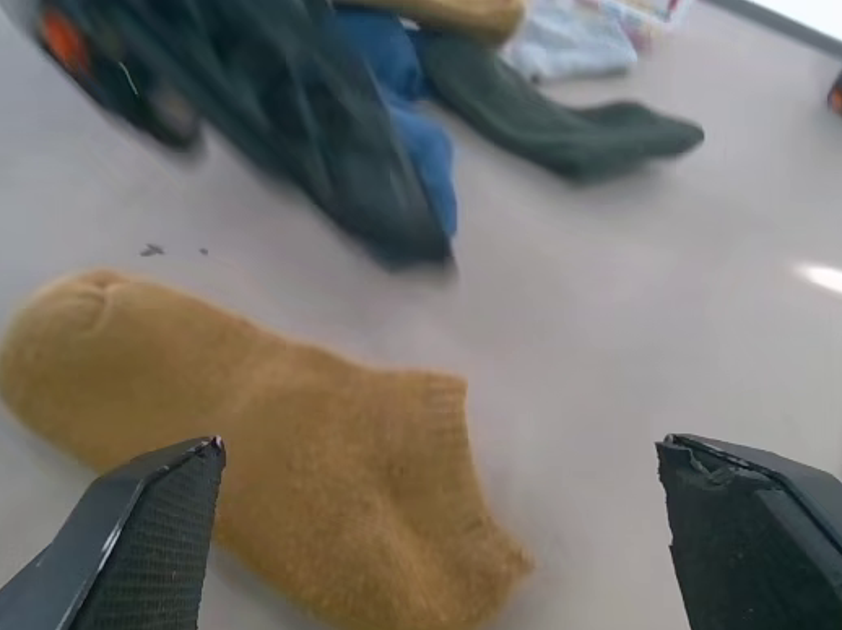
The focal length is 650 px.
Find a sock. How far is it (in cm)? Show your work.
Pixel: (293, 470)
Endpoints: (57, 281), (519, 583)
Span in pixels = sqrt((519 - 57)^2 + (583 - 281)^2) = 552 px
Actual span ≈ 17.3 cm
Distance = focal length * actual span / span in pixels = 650 * 17.3 / 552 = 20.4 cm
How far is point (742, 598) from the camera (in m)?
0.075
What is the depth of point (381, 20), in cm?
37.2
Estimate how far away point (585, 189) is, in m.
0.344
